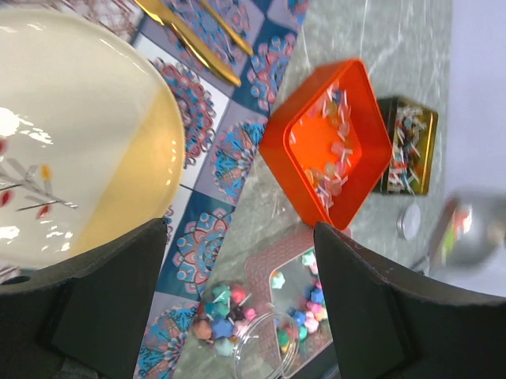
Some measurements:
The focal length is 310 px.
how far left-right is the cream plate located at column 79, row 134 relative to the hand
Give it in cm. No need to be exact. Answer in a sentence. Lining my fingers up with the cream plate located at column 79, row 134 takes a sideways move of 14 cm to the left.
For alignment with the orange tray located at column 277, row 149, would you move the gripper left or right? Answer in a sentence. With respect to the fingers, the orange tray located at column 277, row 149 is located on the right.
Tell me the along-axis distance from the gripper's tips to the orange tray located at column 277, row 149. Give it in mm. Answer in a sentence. Projected onto the approach axis, the distance from the fingertips to the orange tray located at column 277, row 149 comes to 194 mm.
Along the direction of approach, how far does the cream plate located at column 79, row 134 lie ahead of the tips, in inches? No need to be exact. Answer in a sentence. The along-axis distance from the fingertips to the cream plate located at column 79, row 134 works out to 5 in.
